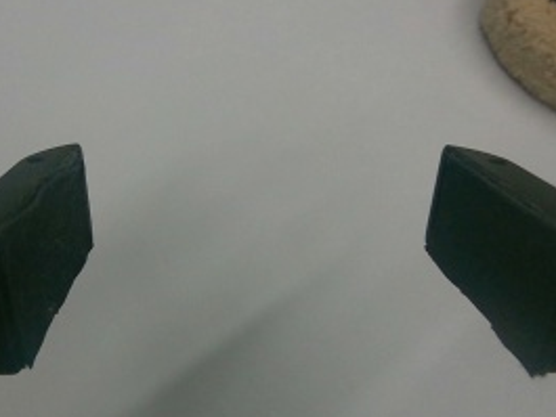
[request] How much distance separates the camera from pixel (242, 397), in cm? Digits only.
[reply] 15.1
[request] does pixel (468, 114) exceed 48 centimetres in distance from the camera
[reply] no
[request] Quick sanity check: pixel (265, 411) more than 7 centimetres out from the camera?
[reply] yes
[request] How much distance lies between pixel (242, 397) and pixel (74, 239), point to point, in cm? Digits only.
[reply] 8.8
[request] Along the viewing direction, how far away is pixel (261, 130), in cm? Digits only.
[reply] 20.4
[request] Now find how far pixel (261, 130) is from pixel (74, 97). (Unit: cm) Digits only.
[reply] 8.7
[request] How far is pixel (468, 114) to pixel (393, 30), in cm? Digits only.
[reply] 6.2
